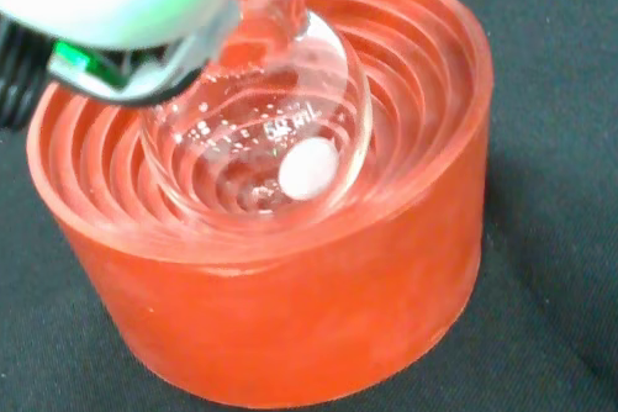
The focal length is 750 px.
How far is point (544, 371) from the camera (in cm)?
15.5
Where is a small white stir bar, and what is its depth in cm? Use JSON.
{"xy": [309, 170], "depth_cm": 14.2}
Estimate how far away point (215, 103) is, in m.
0.144
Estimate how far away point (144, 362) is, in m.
0.174
